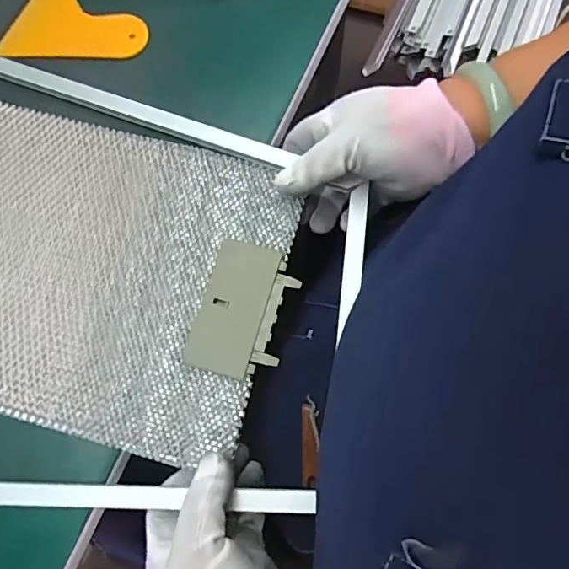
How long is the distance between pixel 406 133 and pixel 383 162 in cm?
2.1

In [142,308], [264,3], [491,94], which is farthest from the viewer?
[264,3]

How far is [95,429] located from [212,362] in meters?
0.081

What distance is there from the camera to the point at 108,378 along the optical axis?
33.0 cm

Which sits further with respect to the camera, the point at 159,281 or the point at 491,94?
the point at 159,281

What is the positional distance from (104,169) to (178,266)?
0.088 metres

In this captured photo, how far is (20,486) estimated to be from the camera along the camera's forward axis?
0.308 m

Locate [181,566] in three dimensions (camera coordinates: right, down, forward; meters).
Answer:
(-0.051, 0.141, 0.262)

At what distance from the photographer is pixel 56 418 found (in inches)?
12.58

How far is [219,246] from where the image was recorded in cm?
35.2

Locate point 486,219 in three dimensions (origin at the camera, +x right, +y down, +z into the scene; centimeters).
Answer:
(7.8, -2.5, 20.3)

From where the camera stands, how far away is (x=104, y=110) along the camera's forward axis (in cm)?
37.3

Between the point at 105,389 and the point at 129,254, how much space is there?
0.088 m

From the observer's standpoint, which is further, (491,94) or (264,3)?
(264,3)

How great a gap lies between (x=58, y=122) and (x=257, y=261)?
0.176 meters

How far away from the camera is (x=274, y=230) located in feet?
1.157

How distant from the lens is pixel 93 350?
1.096ft

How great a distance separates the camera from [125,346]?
336 mm

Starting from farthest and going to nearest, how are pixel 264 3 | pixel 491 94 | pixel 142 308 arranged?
pixel 264 3 > pixel 142 308 > pixel 491 94

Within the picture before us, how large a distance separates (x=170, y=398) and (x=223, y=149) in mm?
170

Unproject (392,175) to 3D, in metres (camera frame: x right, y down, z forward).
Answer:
(0.066, -0.067, 0.323)

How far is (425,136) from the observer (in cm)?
30.4
